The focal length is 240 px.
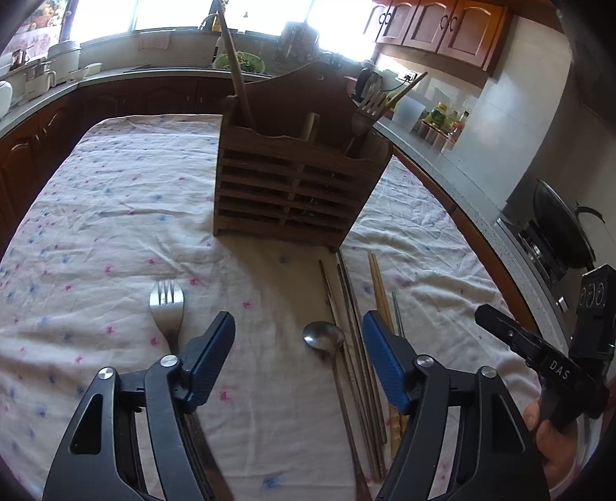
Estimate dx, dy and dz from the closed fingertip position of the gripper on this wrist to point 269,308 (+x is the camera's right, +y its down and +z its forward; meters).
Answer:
(-0.023, 0.013, 0.068)

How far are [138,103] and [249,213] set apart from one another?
3.859 ft

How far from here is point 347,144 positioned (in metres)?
0.227

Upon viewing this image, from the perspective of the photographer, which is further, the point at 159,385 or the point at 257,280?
the point at 257,280

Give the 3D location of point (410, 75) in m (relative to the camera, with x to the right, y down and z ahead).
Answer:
(0.783, -1.221, 1.153)

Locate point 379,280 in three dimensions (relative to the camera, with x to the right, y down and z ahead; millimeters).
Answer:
(94, 31, 260)

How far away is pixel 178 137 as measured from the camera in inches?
14.17

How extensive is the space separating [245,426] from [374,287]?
191mm

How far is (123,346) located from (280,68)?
63.68 inches

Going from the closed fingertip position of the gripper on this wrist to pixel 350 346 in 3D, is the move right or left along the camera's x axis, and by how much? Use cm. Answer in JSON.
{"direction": "right", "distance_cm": 4.8}

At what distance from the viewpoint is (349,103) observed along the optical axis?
203 millimetres

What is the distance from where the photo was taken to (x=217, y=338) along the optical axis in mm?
91

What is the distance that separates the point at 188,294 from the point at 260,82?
20.6 centimetres

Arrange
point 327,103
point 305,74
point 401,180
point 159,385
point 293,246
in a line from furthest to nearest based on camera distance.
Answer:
point 401,180 > point 293,246 > point 327,103 > point 305,74 > point 159,385

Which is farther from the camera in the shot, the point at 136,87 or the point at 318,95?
the point at 136,87

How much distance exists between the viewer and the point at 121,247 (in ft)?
0.616

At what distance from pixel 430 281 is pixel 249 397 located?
268 millimetres

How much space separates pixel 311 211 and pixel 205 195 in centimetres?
13.8

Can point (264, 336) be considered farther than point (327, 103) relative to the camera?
No

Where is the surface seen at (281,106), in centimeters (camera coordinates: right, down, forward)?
(-1.5, -14.2, 20.0)

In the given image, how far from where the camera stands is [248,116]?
175 millimetres

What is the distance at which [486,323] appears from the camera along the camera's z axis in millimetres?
138

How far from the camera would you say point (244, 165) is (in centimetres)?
18.5

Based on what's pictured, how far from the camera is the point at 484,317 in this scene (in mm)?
140

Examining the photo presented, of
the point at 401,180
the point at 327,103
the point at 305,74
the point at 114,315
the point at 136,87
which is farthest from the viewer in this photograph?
the point at 136,87

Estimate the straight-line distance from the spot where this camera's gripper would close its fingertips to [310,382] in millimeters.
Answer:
74

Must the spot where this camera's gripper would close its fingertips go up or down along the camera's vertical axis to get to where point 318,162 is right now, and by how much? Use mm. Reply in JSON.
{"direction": "up", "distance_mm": 110}
